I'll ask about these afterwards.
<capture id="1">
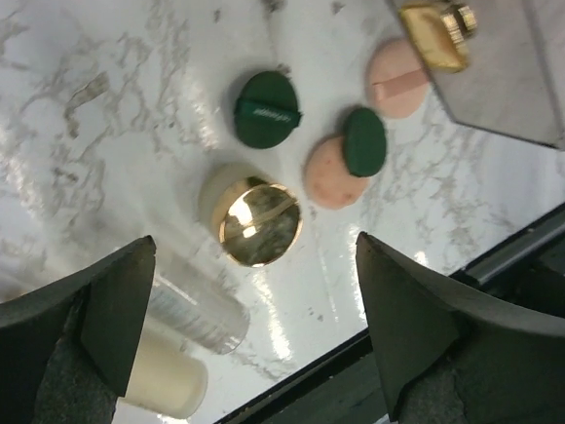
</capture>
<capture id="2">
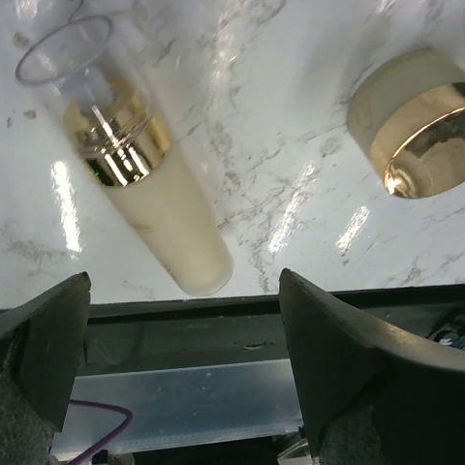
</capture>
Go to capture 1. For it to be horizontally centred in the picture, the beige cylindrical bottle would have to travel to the right.
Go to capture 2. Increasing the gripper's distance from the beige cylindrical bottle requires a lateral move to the left.
